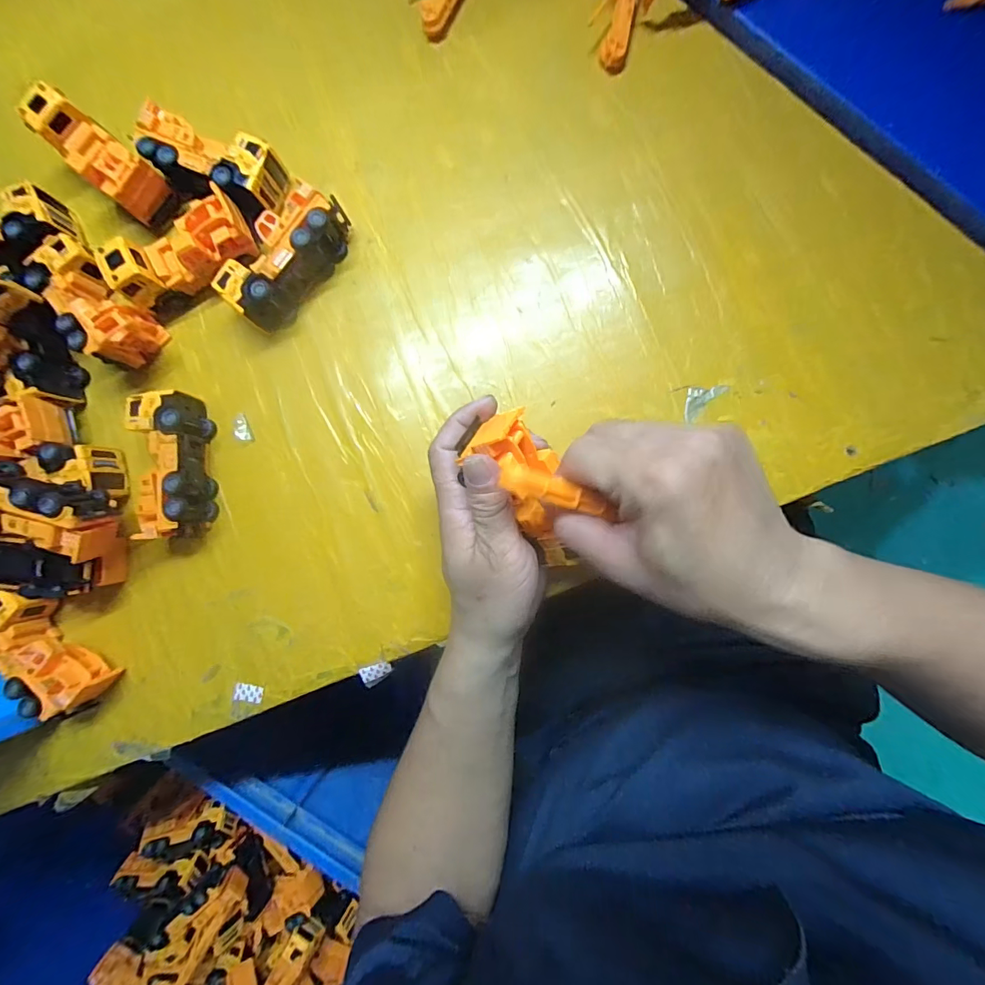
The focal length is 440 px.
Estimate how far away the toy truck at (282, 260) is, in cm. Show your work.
Opposite edges: (335, 198), (241, 315)
Physical size ≈ 10.9 cm
Apparent size = √((335 − 241)² + (315 − 198)²) = 150 px
Depth = focal length × physical size / apparent size = 440 × 10.9 / 150 = 32.0 cm
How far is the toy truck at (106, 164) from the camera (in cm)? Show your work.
Opposite edges: (23, 96), (170, 214)
Physical size ≈ 14.3 cm
Apparent size = √((170 − 23)² + (214 − 96)²) = 189 px
Depth = focal length × physical size / apparent size = 440 × 14.3 / 189 = 33.3 cm
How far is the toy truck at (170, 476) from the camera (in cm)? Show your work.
Opposite edges: (170, 390), (176, 537)
Physical size ≈ 10.6 cm
Apparent size = √((176 − 170)² + (537 − 390)²) = 147 px
Depth = focal length × physical size / apparent size = 440 × 10.6 / 147 = 31.7 cm
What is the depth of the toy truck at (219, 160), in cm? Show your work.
Opposite edges: (134, 138), (290, 189)
Physical size ≈ 12.2 cm
Apparent size = √((290 − 134)² + (189 − 138)²) = 164 px
Depth = focal length × physical size / apparent size = 440 × 12.2 / 164 = 32.7 cm
